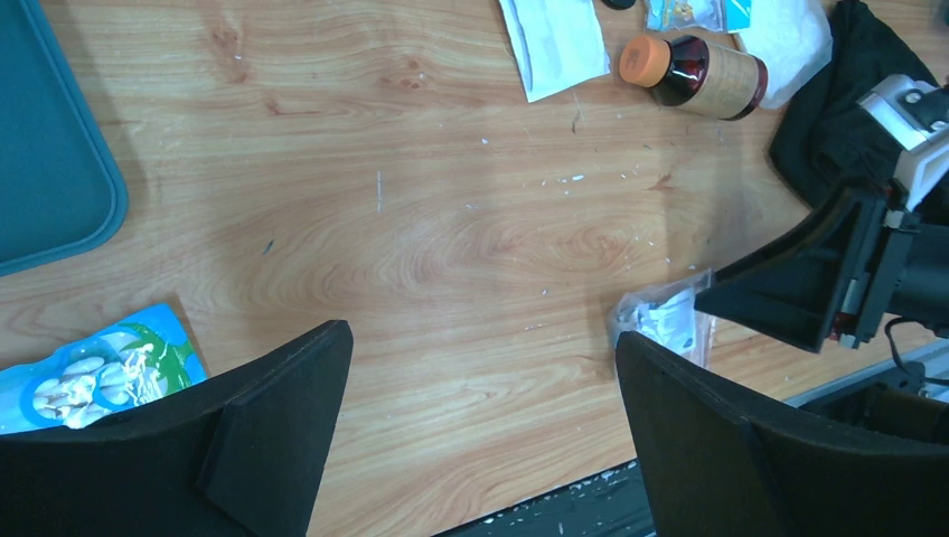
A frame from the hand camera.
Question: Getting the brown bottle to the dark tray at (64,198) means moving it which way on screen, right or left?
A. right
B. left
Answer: B

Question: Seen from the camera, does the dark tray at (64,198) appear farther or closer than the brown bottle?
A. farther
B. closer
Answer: B

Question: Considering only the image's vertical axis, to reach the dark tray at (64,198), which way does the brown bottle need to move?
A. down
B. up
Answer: A

